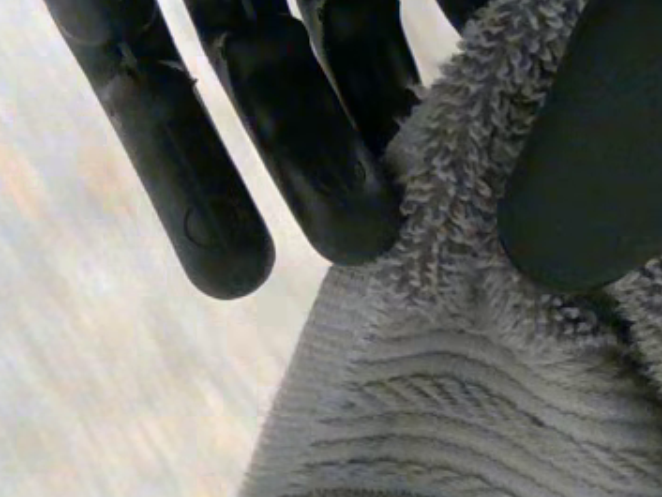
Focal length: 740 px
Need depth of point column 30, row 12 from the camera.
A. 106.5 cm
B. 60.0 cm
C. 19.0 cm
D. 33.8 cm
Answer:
B. 60.0 cm
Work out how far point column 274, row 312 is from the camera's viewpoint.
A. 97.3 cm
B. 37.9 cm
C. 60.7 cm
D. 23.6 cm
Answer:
C. 60.7 cm
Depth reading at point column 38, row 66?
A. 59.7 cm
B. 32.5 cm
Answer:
A. 59.7 cm
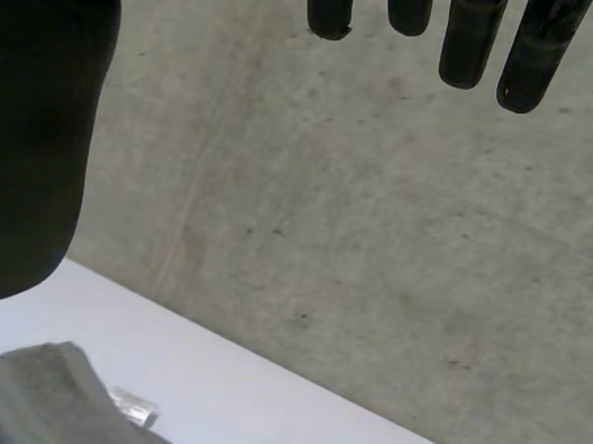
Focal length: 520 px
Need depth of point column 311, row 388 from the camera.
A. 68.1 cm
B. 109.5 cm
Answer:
A. 68.1 cm
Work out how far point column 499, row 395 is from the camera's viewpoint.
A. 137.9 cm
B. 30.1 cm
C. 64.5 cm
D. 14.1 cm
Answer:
C. 64.5 cm
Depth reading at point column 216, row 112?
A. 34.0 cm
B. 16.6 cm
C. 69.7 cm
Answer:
C. 69.7 cm
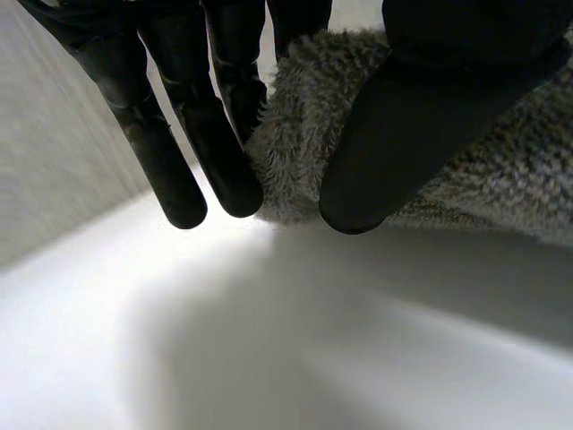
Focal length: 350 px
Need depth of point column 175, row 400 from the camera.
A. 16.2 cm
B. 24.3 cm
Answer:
B. 24.3 cm
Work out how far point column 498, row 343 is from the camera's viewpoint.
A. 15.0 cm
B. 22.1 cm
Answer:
B. 22.1 cm
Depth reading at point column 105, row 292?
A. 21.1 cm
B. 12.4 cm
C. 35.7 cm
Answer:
C. 35.7 cm
